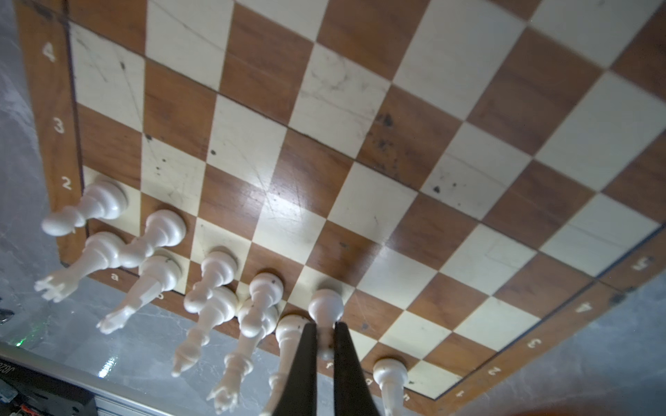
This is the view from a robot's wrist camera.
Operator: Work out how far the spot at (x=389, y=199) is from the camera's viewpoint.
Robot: about 0.087 meters
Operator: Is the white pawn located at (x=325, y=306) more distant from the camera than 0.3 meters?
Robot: no
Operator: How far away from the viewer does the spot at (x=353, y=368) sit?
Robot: about 0.069 meters
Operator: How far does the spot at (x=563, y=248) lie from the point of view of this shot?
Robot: about 0.086 meters
